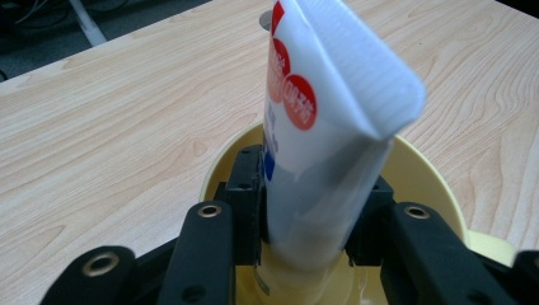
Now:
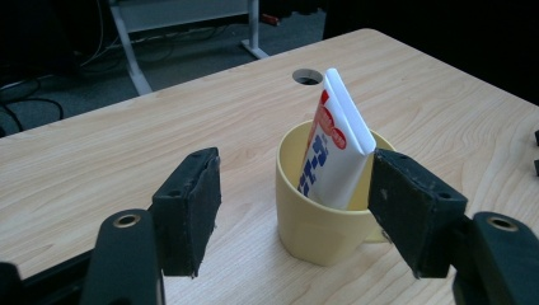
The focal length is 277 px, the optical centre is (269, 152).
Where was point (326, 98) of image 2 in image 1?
moved
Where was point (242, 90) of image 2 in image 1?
[188, 49]
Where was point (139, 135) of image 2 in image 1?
[33, 132]
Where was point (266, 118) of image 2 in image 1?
[223, 90]
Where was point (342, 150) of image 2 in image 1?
moved
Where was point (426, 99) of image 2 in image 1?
[443, 43]
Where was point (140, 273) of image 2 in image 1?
on the gripper
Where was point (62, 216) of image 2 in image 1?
out of view
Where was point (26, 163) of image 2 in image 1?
out of view
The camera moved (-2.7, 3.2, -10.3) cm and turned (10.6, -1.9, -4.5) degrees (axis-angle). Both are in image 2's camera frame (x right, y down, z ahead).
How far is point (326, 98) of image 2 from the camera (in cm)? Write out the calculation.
In image 1: it moved, so can't triangulate
Depth by eye ≈ 14.6 cm
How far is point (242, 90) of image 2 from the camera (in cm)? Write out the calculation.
In image 1: (188, 49)
Lens distortion: small
Corrected for the turn = (188, 49) rotated by (-10.6, 1.9, 4.5) degrees = (208, 100)
Parallax in x = 208 - 242 = -34 px
Pixels from centre = 208 - 269 = -61 px
Depth = (focal length · move right - pixels from centre · move ahead) / parallax = (277 · (-2.7) - (-61) · (-10.3)) / (-34) = (-747.9 - 628.3) / (-34) = -1376.2 / (-34) = 40.5 cm
